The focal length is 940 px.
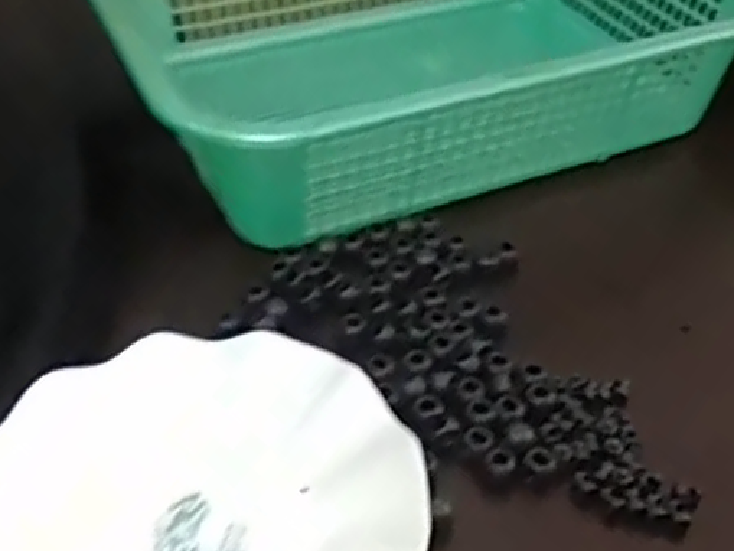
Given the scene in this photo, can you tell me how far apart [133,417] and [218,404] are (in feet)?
0.117

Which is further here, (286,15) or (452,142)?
(286,15)

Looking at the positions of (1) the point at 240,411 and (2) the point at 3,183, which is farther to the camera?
(2) the point at 3,183

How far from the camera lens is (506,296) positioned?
0.519 metres

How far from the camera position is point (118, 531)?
1.271 feet

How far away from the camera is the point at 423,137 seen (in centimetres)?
49.6

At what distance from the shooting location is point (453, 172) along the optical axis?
1.736ft

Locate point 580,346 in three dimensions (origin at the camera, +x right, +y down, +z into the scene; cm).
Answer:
(11.8, 3.9, 51.3)

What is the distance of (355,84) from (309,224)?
0.671ft

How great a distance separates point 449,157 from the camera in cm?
51.9

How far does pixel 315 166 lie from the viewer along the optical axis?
48.2cm

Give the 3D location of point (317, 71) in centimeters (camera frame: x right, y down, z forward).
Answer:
(-3.4, -14.6, 67.1)

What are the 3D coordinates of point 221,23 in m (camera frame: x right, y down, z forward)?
(-0.103, -0.180, 0.676)

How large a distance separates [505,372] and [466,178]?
5.43 inches

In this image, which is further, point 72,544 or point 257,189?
point 257,189

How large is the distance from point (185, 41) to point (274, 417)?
34.8cm

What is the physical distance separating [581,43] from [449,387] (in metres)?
0.377

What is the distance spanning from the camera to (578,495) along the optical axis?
40.5 cm

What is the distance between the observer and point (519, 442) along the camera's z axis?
412 mm

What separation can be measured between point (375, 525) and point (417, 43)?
437 mm

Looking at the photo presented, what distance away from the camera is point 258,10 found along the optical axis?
68.3cm

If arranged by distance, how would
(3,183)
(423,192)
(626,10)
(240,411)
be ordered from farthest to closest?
1. (626,10)
2. (423,192)
3. (3,183)
4. (240,411)

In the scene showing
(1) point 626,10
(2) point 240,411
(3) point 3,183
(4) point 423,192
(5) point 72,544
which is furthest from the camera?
(1) point 626,10
